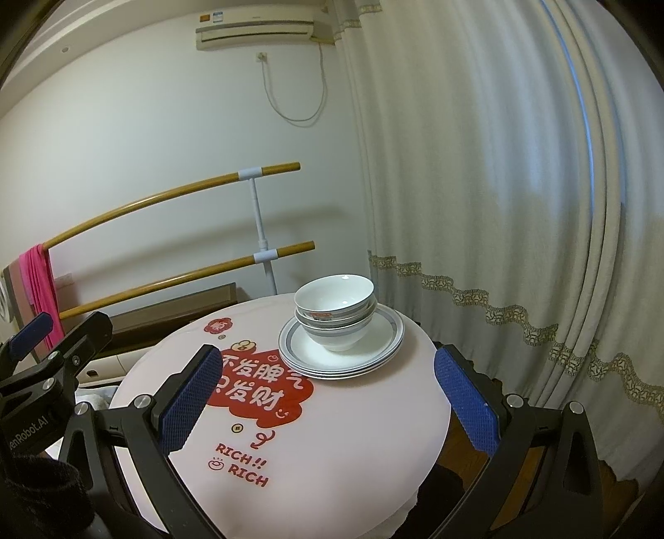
[request] Roughly how far is the point at (402, 220) from the point at (411, 387) in the actual scene? In m, please. Answer in JSON.
[reply] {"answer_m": 1.12}
[request] Which is further into the scene, the point at (402, 220) or the point at (373, 385)? Answer in JSON.
[reply] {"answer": "point at (402, 220)"}
[request] Can you tell how far the point at (309, 187) is from the camera? In m, please. Answer in JSON.
[reply] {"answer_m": 1.61}
[request] Tell me the distance from the viewpoint to the point at (174, 265). In m, please. Answer in JSON.
[reply] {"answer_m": 1.42}
[request] Checking: how far is the point at (411, 387) from my camera right now? In m, please. Answer in JSON.
[reply] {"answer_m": 0.30}
[request] Tell me how far it is between the point at (174, 265) and the point at (274, 469). In m, please. Answer in JSON.
[reply] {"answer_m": 1.54}
